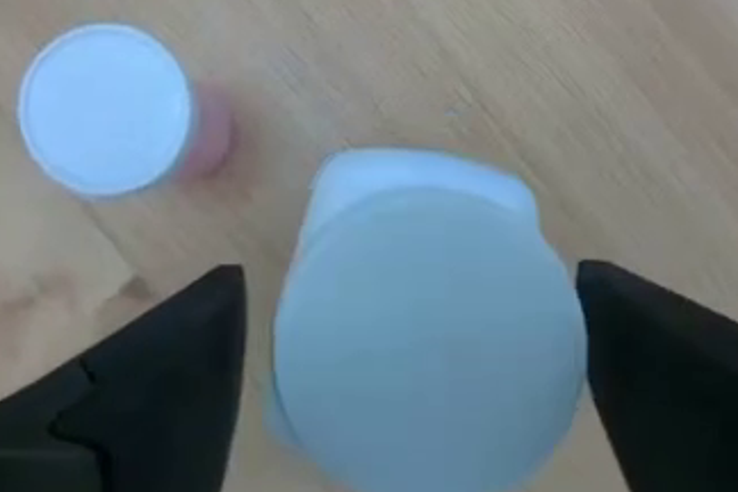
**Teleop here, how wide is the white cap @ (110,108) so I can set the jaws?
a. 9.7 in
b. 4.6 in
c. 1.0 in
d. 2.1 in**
c

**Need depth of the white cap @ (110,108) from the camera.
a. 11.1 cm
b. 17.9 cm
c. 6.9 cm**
a

